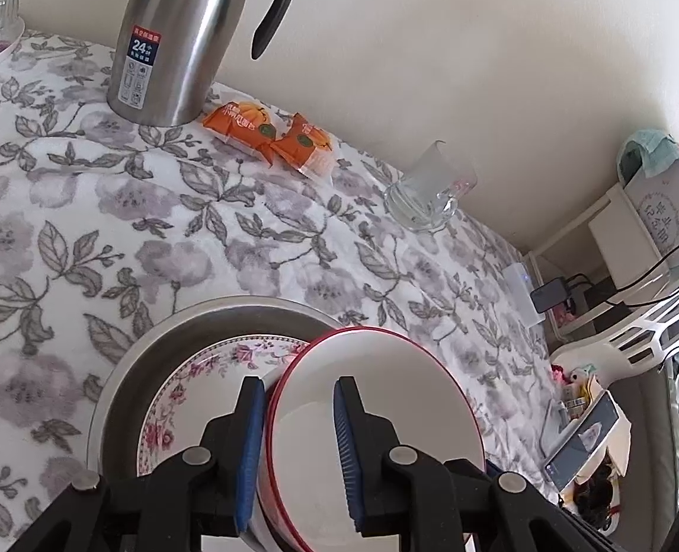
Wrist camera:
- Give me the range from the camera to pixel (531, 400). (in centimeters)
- 49.3 centimeters
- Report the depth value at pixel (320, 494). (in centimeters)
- 14.1 centimeters
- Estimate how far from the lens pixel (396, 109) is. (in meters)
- 0.543 meters
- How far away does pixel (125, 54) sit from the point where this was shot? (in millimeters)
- 282 millimeters
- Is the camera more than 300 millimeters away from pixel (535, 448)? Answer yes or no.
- yes
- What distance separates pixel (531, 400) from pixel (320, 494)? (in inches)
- 18.9 inches
